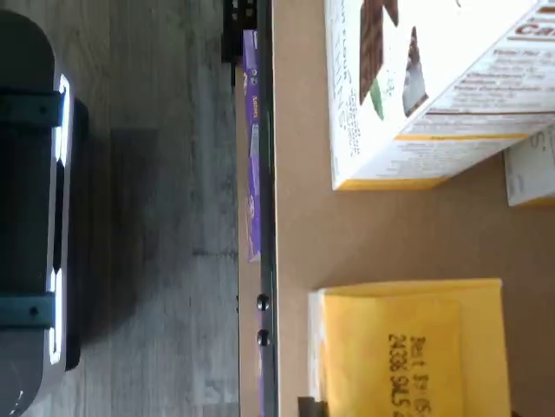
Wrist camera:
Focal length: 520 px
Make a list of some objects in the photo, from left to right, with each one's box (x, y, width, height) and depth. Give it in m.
purple box: [243, 30, 17, 231], 0.751 m
white cardboard box: [325, 0, 230, 189], 0.144 m
white cardboard box: [505, 126, 50, 80], 0.256 m

